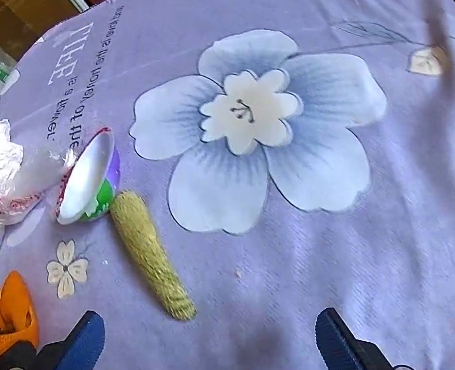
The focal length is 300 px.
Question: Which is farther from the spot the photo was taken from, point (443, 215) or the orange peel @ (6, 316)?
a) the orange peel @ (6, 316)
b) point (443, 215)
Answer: a) the orange peel @ (6, 316)

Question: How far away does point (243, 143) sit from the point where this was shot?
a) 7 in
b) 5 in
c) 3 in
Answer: a) 7 in

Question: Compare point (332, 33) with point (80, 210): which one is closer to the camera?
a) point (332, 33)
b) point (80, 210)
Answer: b) point (80, 210)

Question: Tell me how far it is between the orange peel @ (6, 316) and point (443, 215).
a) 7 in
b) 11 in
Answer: b) 11 in

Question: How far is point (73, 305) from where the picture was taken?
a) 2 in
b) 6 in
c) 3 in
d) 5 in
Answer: b) 6 in

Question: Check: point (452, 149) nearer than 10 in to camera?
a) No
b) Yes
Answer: b) Yes

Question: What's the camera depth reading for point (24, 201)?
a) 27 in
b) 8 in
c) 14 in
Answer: b) 8 in

